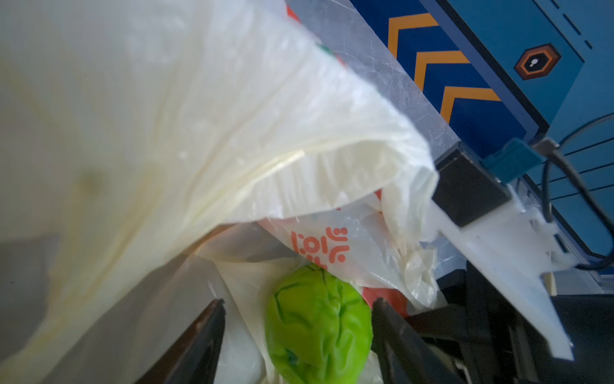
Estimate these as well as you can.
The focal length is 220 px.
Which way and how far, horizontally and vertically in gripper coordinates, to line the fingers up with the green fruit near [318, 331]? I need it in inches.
Shift 0.4 inches to the right and 1.1 inches down.
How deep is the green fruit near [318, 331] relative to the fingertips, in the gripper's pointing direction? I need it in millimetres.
Something like 10 millimetres.
